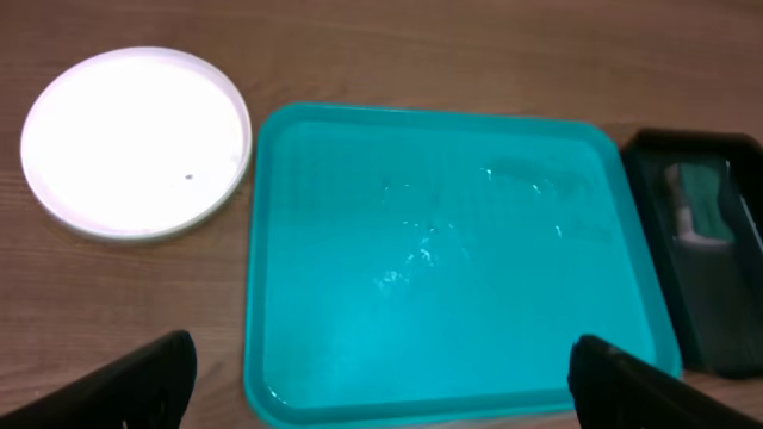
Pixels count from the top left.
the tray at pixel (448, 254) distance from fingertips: 297 mm
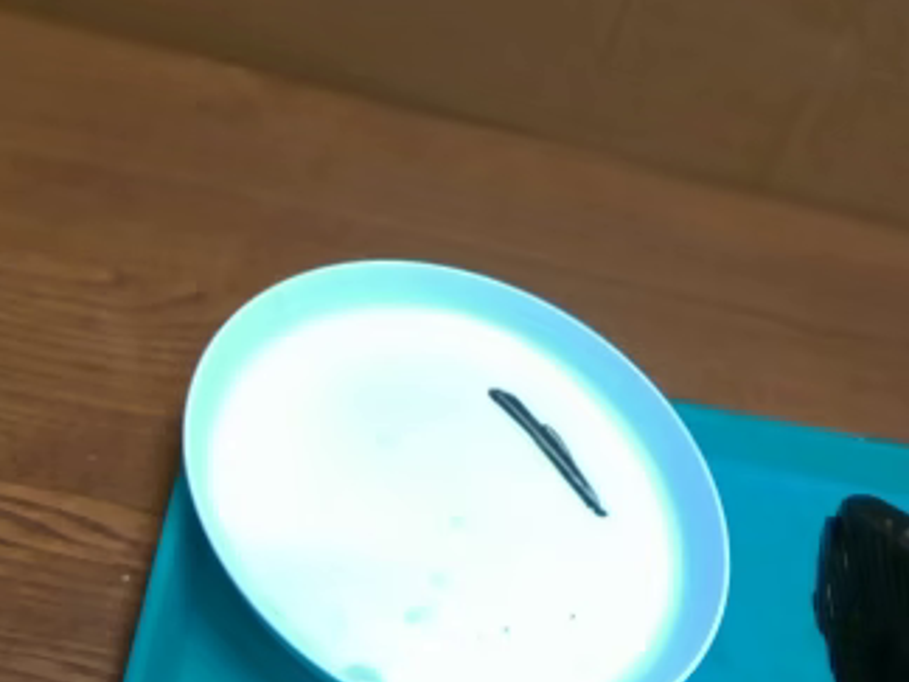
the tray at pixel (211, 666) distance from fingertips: 182 mm
